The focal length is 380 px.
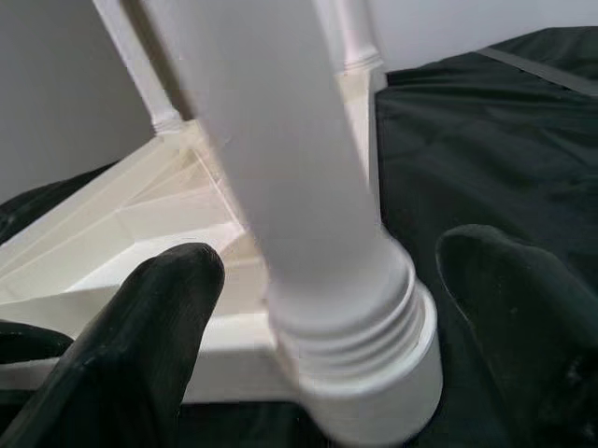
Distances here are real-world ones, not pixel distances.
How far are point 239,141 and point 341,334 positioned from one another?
0.060 meters

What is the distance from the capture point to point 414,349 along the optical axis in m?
0.115

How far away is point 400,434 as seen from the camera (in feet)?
0.401

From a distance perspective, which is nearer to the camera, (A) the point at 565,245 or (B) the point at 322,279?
(B) the point at 322,279

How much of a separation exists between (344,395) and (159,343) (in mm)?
67

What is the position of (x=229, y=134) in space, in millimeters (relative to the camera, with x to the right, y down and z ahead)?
(-17, -20, 90)

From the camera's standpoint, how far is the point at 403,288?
0.365 ft

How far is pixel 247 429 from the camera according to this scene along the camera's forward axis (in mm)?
146

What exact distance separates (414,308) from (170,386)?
7.4 cm

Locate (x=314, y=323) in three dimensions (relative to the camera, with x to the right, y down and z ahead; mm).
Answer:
(4, 30, 108)

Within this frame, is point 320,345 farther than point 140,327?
Yes

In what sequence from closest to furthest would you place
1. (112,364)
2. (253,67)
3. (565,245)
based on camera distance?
(112,364) → (253,67) → (565,245)

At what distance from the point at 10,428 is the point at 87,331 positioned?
0.051ft

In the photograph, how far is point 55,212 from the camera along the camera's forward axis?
1.132ft

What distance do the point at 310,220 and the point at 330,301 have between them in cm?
2.5

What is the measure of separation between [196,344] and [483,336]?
0.065 meters

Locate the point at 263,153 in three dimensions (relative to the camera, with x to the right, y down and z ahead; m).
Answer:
(-0.009, -0.015, 0.090)

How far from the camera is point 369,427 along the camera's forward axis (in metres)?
0.119

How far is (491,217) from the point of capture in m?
0.216

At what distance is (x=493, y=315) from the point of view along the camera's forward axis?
8.0 cm

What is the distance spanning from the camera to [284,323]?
0.113m

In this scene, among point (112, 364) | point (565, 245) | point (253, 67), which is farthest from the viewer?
point (565, 245)
